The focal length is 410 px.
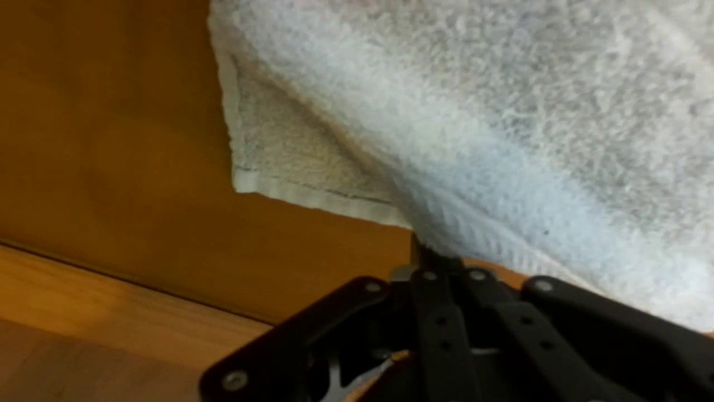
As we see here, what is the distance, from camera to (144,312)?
0.883 feet

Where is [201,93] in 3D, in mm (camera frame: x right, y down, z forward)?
(-59, -42, 154)

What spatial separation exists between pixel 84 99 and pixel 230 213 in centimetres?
7.8

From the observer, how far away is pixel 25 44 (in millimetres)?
148

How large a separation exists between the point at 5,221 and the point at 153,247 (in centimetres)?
8.7

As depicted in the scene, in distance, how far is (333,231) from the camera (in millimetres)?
209

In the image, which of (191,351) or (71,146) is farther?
(191,351)

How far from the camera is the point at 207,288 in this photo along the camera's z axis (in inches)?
10.79

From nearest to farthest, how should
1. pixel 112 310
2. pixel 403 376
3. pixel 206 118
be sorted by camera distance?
pixel 403 376, pixel 206 118, pixel 112 310

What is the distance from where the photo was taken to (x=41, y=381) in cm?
23.3

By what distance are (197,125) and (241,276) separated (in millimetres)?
119

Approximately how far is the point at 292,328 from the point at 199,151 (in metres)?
0.107

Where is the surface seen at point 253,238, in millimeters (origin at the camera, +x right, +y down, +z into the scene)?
(-58, 19, 223)

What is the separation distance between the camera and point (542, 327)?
94 mm

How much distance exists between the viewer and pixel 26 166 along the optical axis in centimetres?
20.1

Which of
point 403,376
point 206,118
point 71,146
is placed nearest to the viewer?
point 403,376

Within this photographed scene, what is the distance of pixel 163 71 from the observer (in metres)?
0.149

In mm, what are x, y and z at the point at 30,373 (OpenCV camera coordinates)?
(-187, 96, 233)

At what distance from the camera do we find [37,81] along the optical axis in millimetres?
160

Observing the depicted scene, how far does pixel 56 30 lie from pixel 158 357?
19.7 centimetres

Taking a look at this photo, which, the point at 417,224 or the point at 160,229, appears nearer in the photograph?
the point at 417,224

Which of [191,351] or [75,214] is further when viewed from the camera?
[191,351]

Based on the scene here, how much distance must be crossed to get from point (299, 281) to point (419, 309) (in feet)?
0.526
